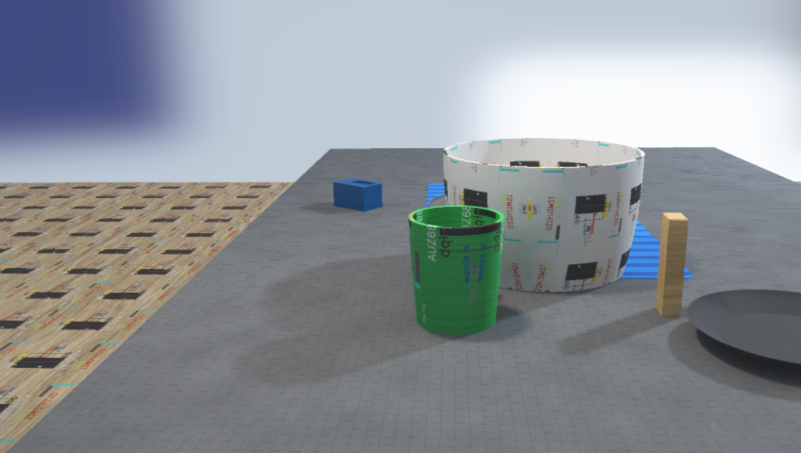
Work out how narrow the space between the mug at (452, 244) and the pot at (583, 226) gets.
0.8 inches.
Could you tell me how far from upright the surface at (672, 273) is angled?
0 degrees.
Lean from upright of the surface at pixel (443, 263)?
4 degrees.
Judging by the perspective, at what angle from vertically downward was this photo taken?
76 degrees.
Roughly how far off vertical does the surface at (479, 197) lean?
2 degrees.
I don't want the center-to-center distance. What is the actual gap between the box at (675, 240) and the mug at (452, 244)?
6.2 inches.
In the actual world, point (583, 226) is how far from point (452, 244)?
7.1 inches.
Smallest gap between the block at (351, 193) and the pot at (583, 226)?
10.2 inches.
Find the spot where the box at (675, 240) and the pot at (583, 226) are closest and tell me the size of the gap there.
2.4 inches.
